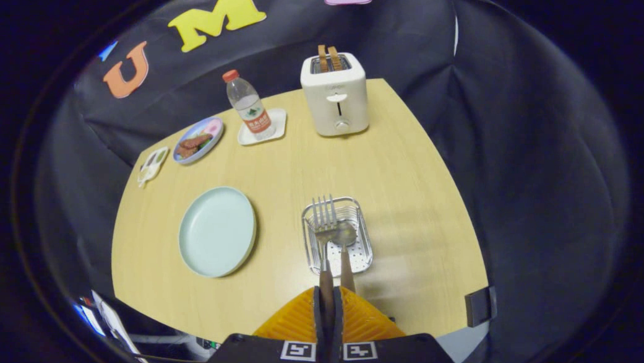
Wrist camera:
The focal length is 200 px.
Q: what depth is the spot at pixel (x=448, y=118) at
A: Approx. 73.5cm.
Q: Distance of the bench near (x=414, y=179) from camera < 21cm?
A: No.
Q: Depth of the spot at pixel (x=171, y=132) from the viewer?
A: Approx. 75.1cm.
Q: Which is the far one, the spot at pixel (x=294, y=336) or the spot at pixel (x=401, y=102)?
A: The spot at pixel (x=401, y=102).
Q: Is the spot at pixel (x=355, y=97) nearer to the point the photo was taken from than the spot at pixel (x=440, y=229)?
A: No.
